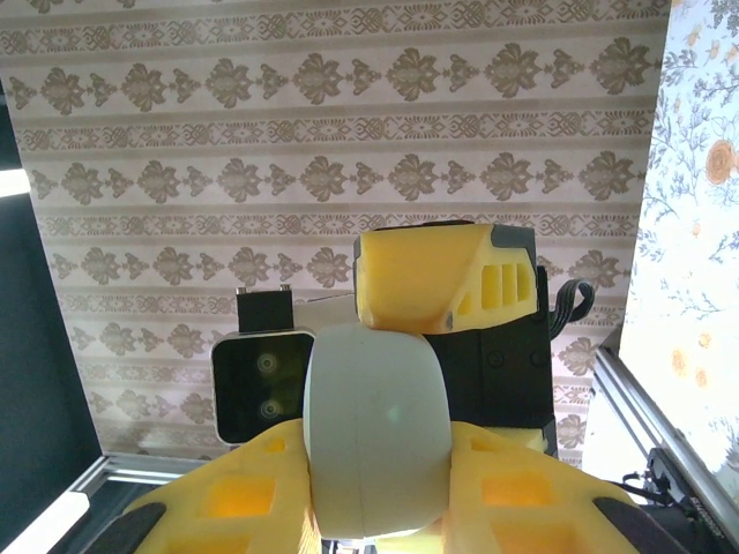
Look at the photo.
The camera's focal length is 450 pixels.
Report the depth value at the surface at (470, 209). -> 67.2 cm
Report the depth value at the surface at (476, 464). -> 7.3 cm
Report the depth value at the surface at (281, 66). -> 64.7 cm
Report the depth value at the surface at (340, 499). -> 7.7 cm
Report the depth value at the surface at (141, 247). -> 76.8 cm
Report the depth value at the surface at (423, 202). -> 67.9 cm
